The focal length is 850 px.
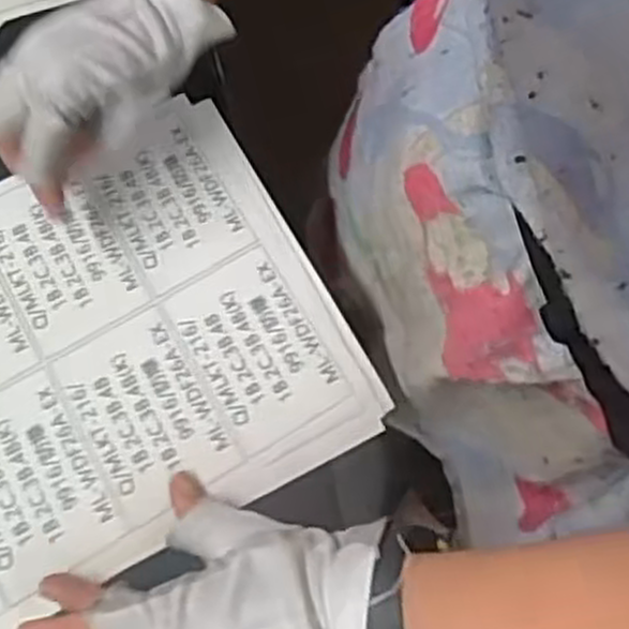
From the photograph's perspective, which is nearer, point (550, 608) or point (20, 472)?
point (550, 608)

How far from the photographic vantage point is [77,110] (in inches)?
15.62

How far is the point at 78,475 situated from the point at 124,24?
234 millimetres

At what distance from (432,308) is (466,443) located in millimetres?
164

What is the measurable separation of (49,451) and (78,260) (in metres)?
0.10

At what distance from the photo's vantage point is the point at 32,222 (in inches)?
18.28

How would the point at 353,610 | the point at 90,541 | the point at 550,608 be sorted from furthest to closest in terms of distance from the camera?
the point at 90,541 → the point at 353,610 → the point at 550,608

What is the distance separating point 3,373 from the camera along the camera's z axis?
1.467ft

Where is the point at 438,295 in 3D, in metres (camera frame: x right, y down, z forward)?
(0.060, -0.011, 0.443)

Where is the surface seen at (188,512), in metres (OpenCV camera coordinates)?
(-0.063, 0.095, 0.430)

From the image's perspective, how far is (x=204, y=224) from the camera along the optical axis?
48.6cm

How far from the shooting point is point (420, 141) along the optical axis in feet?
1.38

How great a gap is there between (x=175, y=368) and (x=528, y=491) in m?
0.24

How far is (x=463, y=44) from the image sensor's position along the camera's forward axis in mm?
398

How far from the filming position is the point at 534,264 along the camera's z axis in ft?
1.33

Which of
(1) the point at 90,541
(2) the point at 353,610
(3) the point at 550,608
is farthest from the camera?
(1) the point at 90,541

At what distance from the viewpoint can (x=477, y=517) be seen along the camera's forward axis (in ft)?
1.99

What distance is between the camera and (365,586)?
1.232 ft

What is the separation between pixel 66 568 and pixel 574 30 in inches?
13.52

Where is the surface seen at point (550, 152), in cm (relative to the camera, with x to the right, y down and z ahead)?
(7.6, -5.4, 28.6)

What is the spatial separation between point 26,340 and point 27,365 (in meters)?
0.01

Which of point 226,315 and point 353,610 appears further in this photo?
point 226,315
